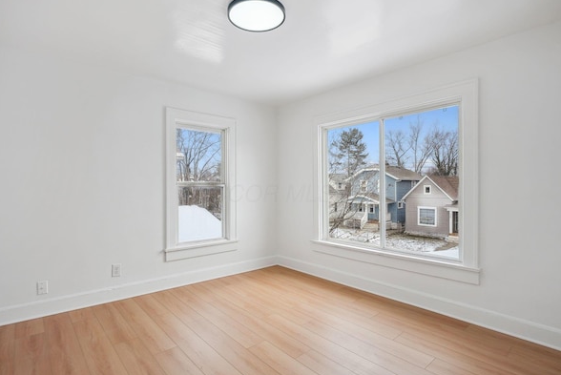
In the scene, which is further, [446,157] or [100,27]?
[446,157]

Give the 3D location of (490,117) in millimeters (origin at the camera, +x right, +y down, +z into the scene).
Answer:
(1892, -626, 2677)

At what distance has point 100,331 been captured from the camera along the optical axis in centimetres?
249

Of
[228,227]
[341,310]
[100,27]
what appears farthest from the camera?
[228,227]

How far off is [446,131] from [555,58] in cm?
93

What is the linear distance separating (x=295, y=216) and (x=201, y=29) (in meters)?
2.89

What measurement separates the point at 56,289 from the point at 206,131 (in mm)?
2531

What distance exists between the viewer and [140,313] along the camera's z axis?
2868mm

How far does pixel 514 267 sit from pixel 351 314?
4.84ft

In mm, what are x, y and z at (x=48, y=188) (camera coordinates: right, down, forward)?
(-2331, 10, 2828)

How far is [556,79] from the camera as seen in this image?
7.81 feet

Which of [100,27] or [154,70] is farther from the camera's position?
[154,70]

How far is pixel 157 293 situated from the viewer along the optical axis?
343cm

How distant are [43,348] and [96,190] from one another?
154 cm

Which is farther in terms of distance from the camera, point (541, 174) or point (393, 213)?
point (393, 213)

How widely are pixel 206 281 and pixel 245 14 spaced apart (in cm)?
318

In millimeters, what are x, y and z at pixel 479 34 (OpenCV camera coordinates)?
(1712, -1315, 2573)

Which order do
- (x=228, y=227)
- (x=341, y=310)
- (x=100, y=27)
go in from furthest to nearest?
1. (x=228, y=227)
2. (x=341, y=310)
3. (x=100, y=27)

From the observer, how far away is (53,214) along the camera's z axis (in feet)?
9.36

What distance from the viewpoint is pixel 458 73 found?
2866mm

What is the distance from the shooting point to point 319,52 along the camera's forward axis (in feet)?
9.42

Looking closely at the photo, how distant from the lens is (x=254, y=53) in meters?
2.89

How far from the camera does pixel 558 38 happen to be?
7.82 feet
